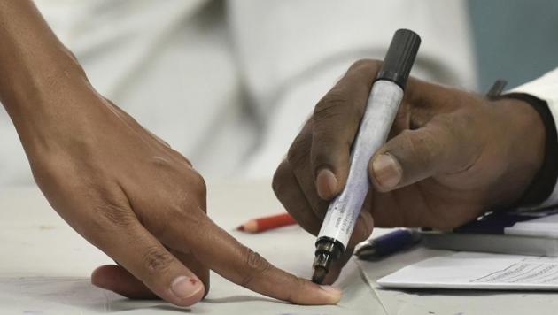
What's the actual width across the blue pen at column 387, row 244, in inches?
approx. 0.4 inches
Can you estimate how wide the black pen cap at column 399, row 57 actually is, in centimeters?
approx. 1.4 centimeters
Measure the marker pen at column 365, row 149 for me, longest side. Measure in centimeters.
approx. 13.4 centimeters
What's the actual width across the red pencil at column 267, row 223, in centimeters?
approx. 0.8 centimeters
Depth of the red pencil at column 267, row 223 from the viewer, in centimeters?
approx. 89.7 centimeters
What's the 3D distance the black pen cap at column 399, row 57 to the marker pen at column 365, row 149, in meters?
approx. 0.068 meters
